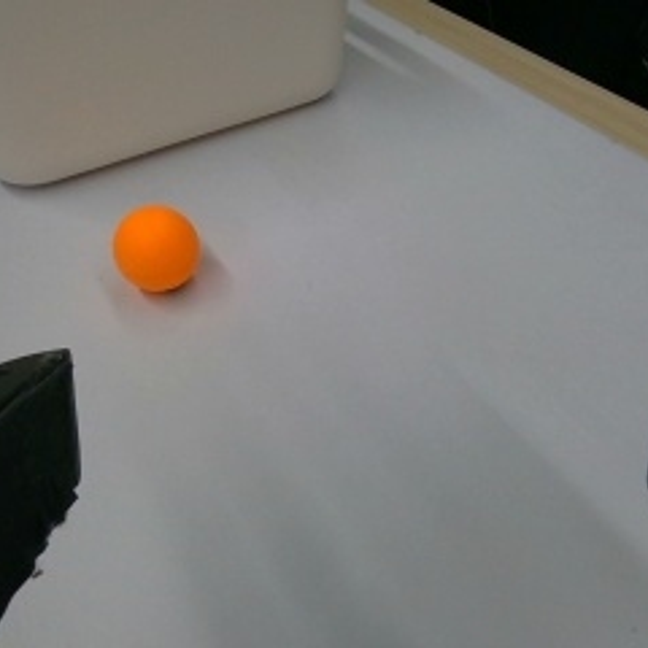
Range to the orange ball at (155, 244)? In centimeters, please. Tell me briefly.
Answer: Measured from the camera, the orange ball at (155, 244) is 26.0 centimeters away.
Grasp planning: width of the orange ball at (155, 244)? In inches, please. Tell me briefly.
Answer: The physical width of the orange ball at (155, 244) comes out to 1.5 inches.
